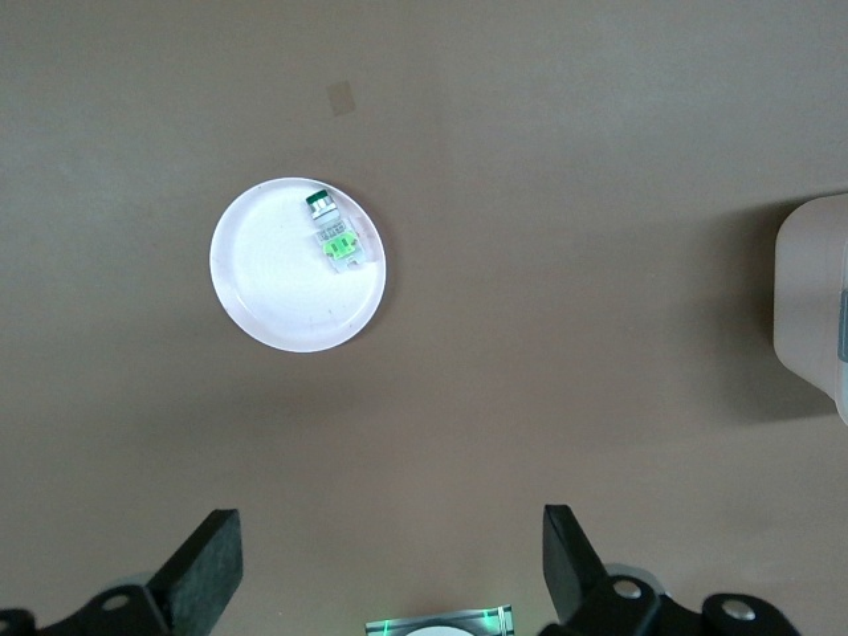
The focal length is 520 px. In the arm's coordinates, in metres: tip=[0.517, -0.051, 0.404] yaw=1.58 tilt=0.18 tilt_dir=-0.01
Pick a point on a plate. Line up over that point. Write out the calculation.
Plate: pixel (281, 290)
Where the gripper would land: (419, 282)
Error right in the picture ≈ -0.150 m
Error up in the picture ≈ -0.006 m
Picture right, in the arm's axes = (cos(yaw), sin(yaw)) = (cos(1.58), sin(1.58)) = (-0.009, 1.000)
Picture up, in the arm's axes = (-sin(yaw), cos(yaw)) = (-1.000, -0.009)
Move = error right * picture right + error up * picture up = -0.150 * (-0.009, 1.000) + (-0.006) * (-1.000, -0.009) = (0.007, -0.150) m
Goal = tip + move = (0.517, -0.051) + (0.007, -0.150) = (0.524, -0.201) m
Length of the move = sqrt(0.007^2 + (-0.150)^2) = 0.150 m
Lined up before the move (within 0.02 m)? 0.150 >= 0.02, so no
